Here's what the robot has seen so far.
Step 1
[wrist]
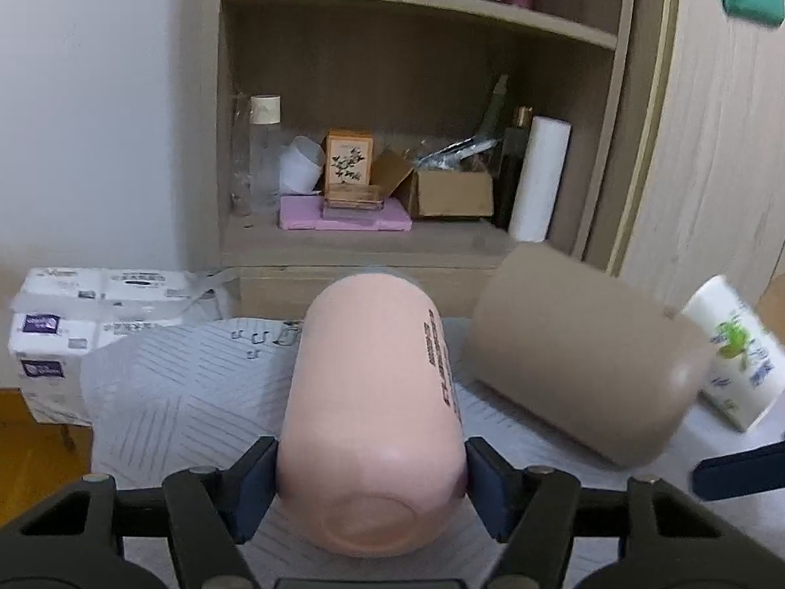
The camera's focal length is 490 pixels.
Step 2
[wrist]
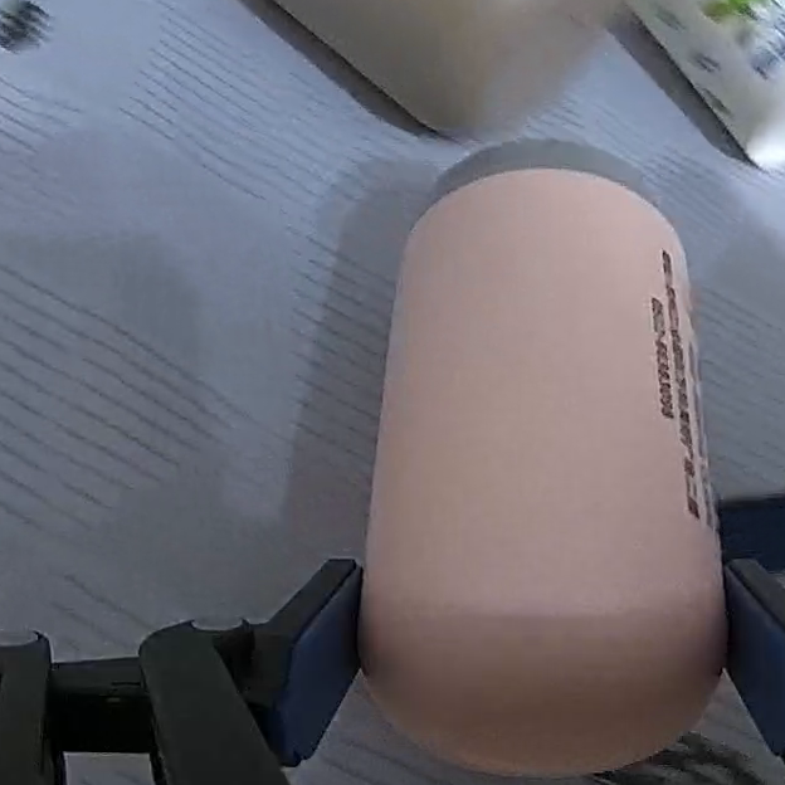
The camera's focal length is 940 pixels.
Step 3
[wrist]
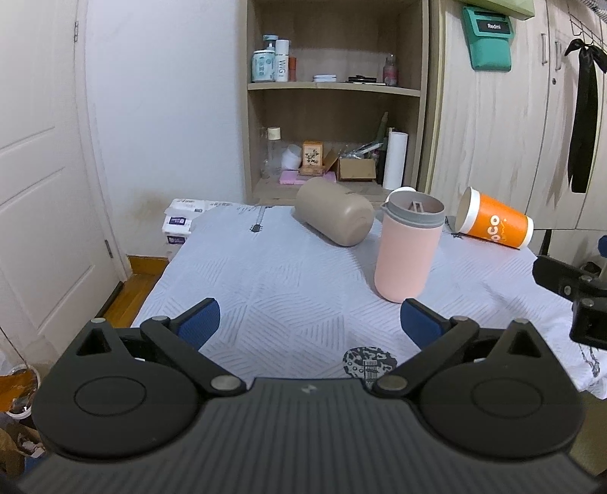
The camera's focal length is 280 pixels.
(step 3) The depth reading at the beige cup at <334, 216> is 37.4cm.
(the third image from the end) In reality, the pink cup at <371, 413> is 5.3cm wide.
